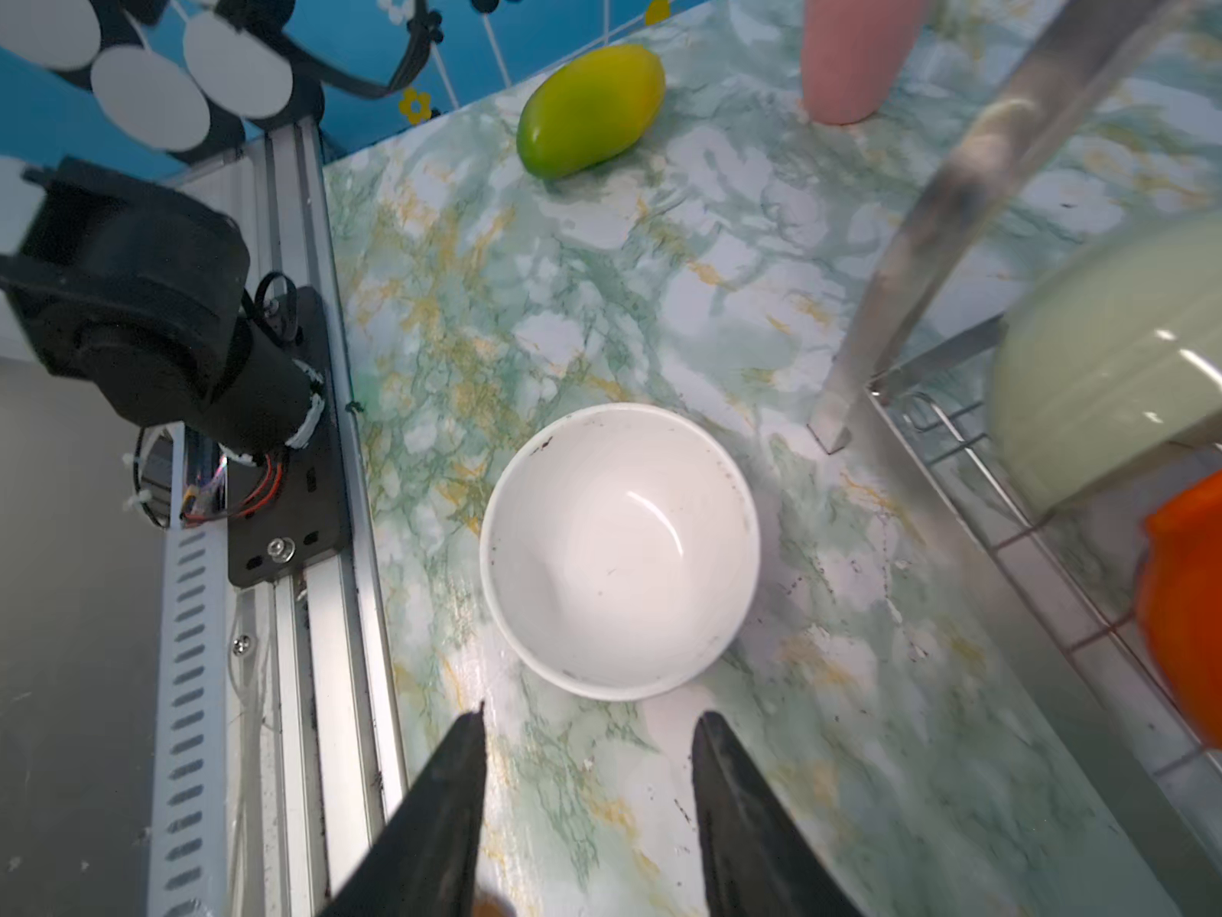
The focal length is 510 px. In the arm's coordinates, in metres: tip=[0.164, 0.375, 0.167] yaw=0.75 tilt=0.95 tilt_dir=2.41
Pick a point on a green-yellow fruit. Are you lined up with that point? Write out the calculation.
Green-yellow fruit: pixel (588, 112)
Spot straight below the gripper: (619, 739)
Gap right in the image ≈ -0.006 m
Gap up in the image ≈ 0.361 m
Image right, in the arm's axes = (cos(yaw), sin(yaw)) = (cos(0.75), sin(0.75)) = (0.732, 0.682)
Image up, in the arm's axes = (-sin(yaw), cos(yaw)) = (-0.682, 0.732)
Move = gap right × image right + gap up × image up = -0.006 × (0.732, 0.682) + 0.361 × (-0.682, 0.732) = (-0.251, 0.260) m
Target = tip + move = (0.164, 0.375) + (-0.251, 0.260) = (-0.087, 0.635) m
Distance to move = √((-0.251)² + 0.260²) = 0.361 m
Lined up (within 0.02 m)? 0.361 ≥ 0.02, so no
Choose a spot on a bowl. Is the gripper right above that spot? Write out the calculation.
Bowl: pixel (619, 537)
Spot straight below the gripper: (619, 739)
Gap right in the image ≈ 0.004 m
Gap up in the image ≈ 0.084 m
Image right, in the arm's axes = (cos(yaw), sin(yaw)) = (cos(0.75), sin(0.75)) = (0.732, 0.682)
Image up, in the arm's axes = (-sin(yaw), cos(yaw)) = (-0.682, 0.732)
Move = gap right × image right + gap up × image up = 0.004 × (0.732, 0.682) + 0.084 × (-0.682, 0.732) = (-0.054, 0.064) m
Target = tip + move = (0.164, 0.375) + (-0.054, 0.064) = (0.110, 0.439) m
Distance to move = √((-0.054)² + 0.064²) = 0.084 m
Lined up (within 0.02 m)? 0.084 ≥ 0.02, so no
